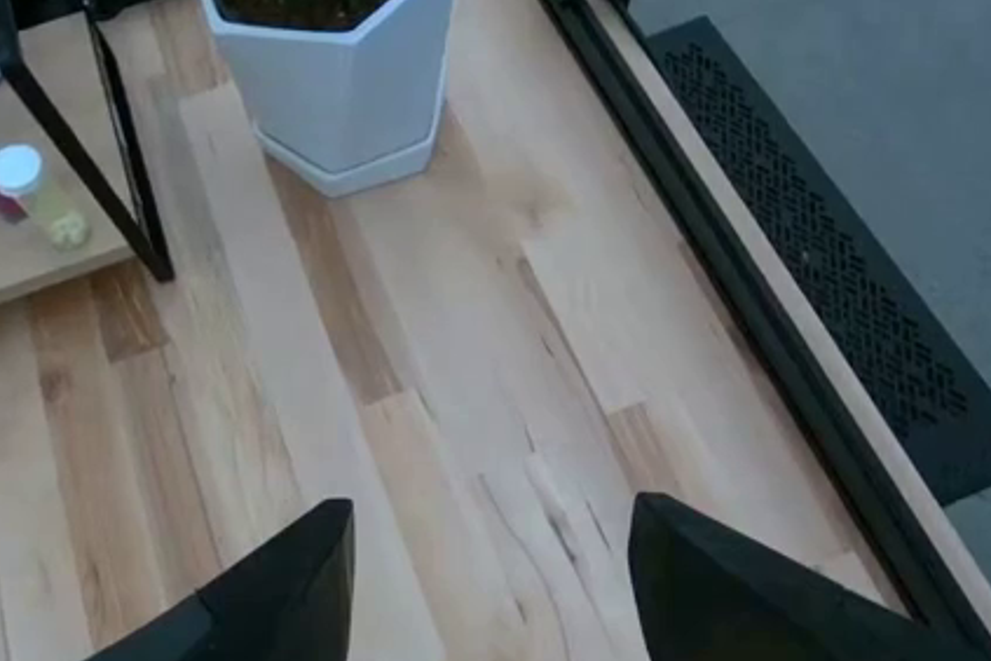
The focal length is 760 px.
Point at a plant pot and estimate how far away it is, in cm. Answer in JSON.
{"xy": [343, 90], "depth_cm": 39.9}
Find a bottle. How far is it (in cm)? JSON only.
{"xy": [15, 169], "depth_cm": 38.3}
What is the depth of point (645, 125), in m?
0.49
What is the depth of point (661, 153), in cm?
47.8
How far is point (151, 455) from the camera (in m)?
0.44
